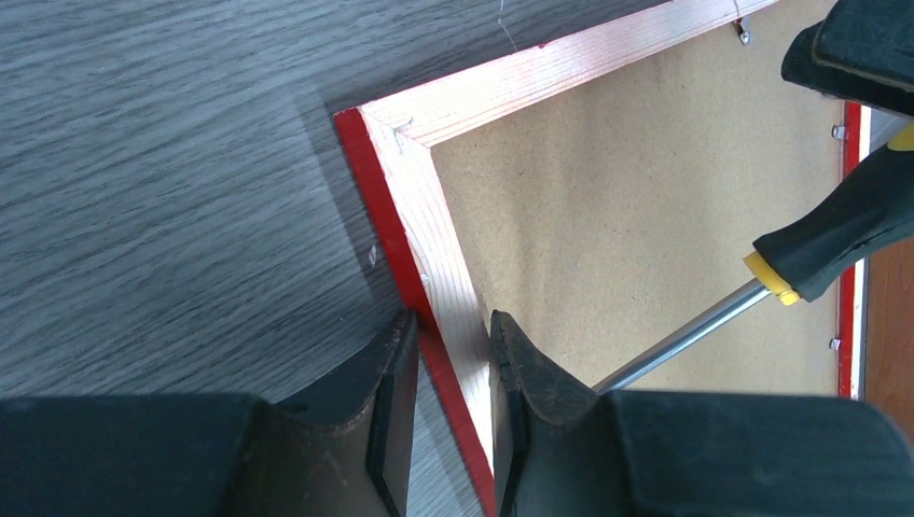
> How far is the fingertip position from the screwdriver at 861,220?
4.3 inches
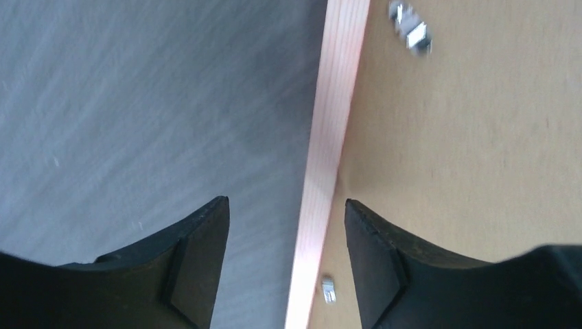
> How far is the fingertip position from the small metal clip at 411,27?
3.7 inches
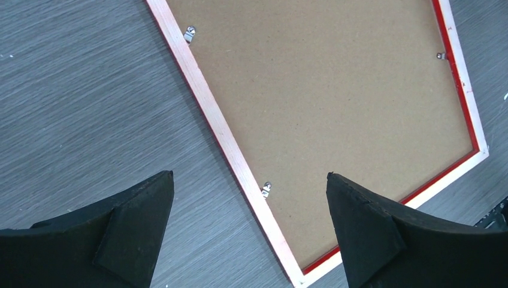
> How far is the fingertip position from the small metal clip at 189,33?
6.6 inches
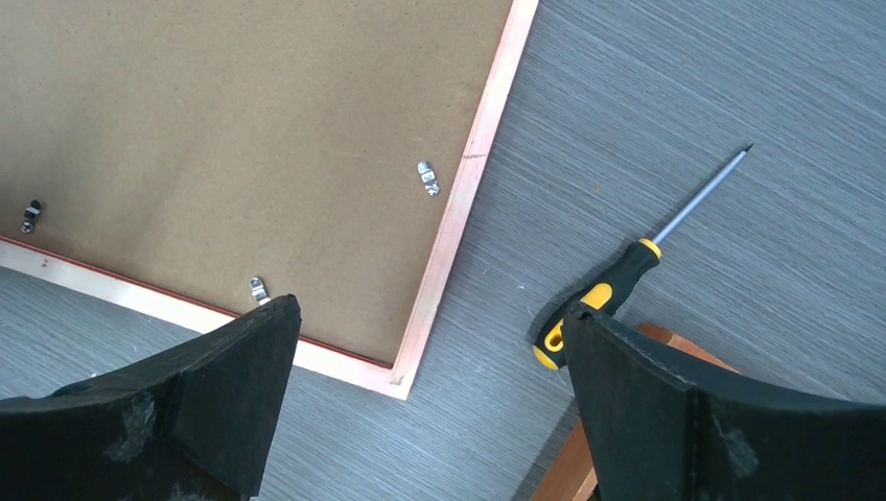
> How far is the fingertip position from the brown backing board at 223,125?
9.2 inches
